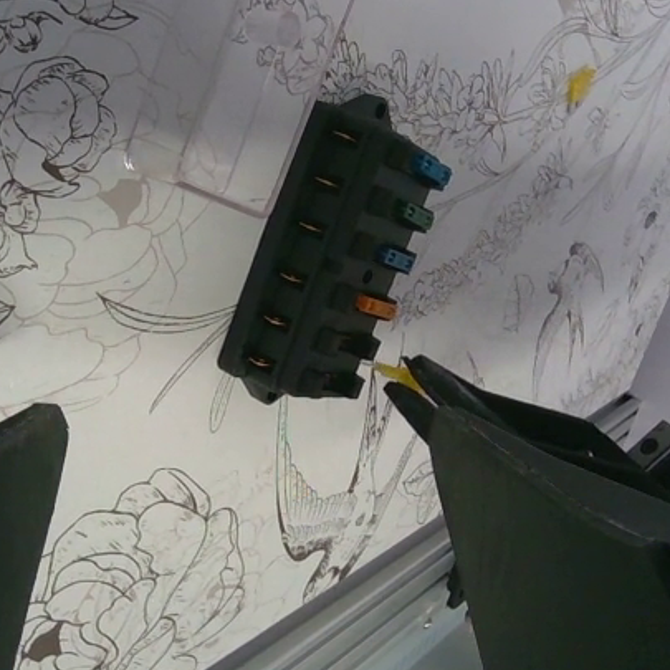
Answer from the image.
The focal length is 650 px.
Input: Please say if the small yellow blade fuse seen at column 581, row 80 is on the left or right of the tool.
Output: Right.
Input: Lateral shift needed to align the end effector with the small black fuse box seen at column 349, row 205?
Output: Right: 3.7 cm.
